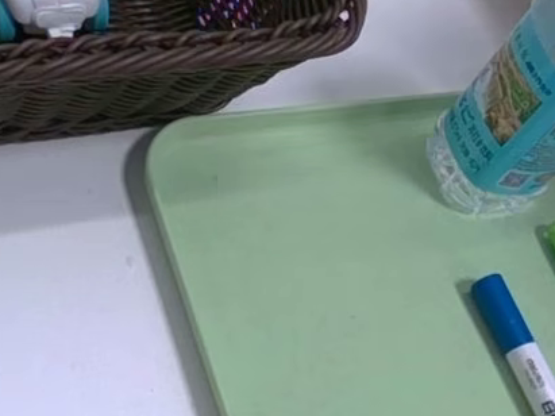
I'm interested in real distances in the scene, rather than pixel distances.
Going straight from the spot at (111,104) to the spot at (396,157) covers 0.166 m.
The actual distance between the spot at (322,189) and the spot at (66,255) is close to 0.138 m.
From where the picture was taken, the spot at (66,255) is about 0.390 m away.
